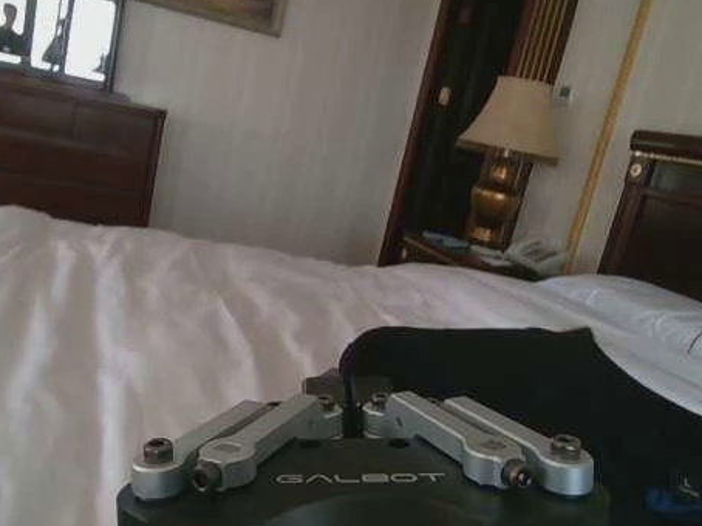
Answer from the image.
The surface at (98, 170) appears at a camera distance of 2.66 meters.
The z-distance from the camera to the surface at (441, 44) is 3.55 meters.
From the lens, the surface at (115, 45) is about 2.91 meters away.
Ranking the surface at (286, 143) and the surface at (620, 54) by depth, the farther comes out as the surface at (286, 143).
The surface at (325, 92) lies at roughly 3.48 meters from the camera.
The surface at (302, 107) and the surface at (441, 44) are 0.90 meters apart.
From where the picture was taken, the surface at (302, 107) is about 3.45 meters away.
